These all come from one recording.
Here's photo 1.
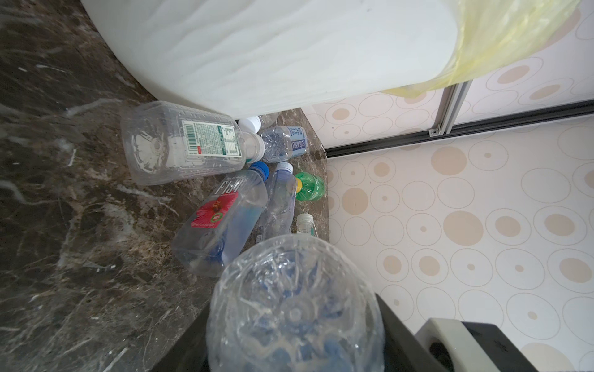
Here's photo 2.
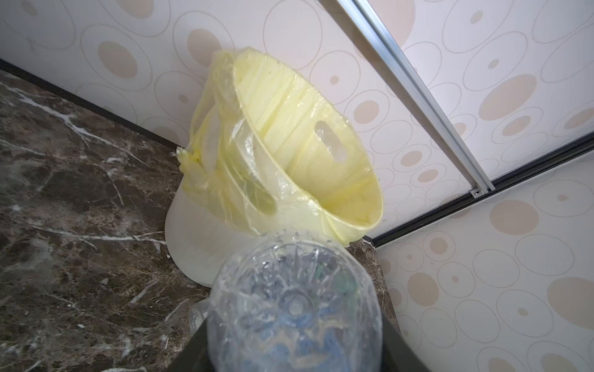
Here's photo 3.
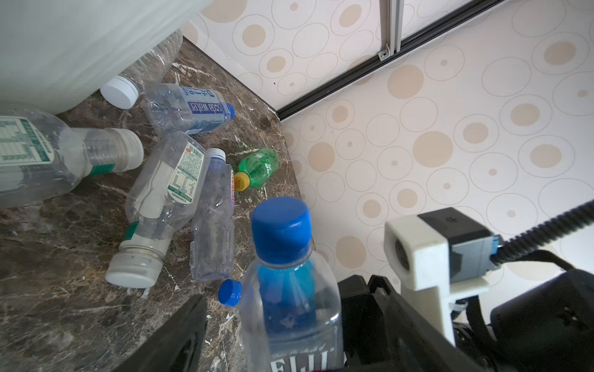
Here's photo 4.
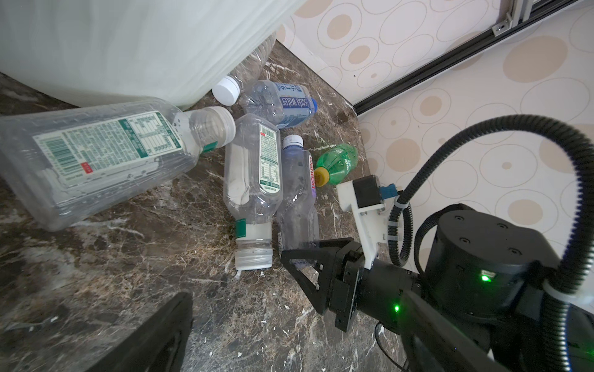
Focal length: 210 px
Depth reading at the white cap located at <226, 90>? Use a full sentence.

In camera coordinates, the white cap located at <226, 90> has a depth of 0.262 metres.

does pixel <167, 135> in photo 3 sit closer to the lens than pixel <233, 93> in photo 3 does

yes

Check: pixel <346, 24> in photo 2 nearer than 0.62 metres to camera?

yes

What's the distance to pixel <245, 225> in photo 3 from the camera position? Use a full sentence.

Seen from the camera, pixel <245, 225> in photo 3 lies at a depth of 0.405 metres.

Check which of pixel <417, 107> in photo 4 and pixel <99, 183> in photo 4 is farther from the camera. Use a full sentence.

Between pixel <417, 107> in photo 4 and pixel <99, 183> in photo 4, the one lying at greater depth is pixel <417, 107> in photo 4.

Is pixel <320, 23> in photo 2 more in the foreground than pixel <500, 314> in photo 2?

yes

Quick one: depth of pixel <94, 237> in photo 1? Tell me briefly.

Pixel <94, 237> in photo 1 is at a depth of 0.152 metres.

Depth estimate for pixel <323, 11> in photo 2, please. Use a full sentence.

Relative to the camera, pixel <323, 11> in photo 2 sits at a depth of 0.342 metres.

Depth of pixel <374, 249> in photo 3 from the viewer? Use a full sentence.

As far as I can tell, pixel <374, 249> in photo 3 is 0.691 metres from the camera.

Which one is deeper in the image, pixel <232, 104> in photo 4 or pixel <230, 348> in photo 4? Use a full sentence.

Seen from the camera, of pixel <230, 348> in photo 4 and pixel <232, 104> in photo 4 the further one is pixel <232, 104> in photo 4.

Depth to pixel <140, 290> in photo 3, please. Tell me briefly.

Pixel <140, 290> in photo 3 is at a depth of 0.217 metres.

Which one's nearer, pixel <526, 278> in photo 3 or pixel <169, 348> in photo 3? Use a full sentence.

Comparing pixel <526, 278> in photo 3 with pixel <169, 348> in photo 3, the nearer to the camera is pixel <169, 348> in photo 3.

